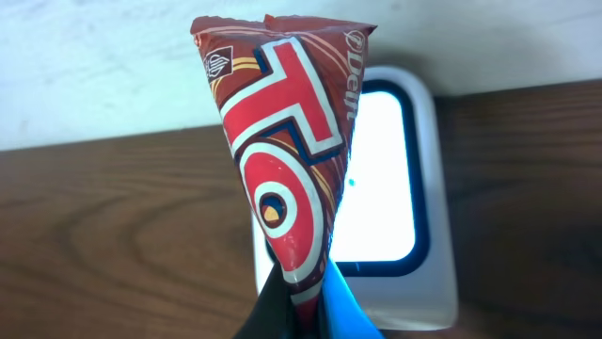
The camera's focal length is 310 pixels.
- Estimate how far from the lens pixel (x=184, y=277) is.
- I'd estimate 23 centimetres.
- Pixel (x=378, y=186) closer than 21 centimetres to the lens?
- yes
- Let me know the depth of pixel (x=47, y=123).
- Maybe 30 centimetres.
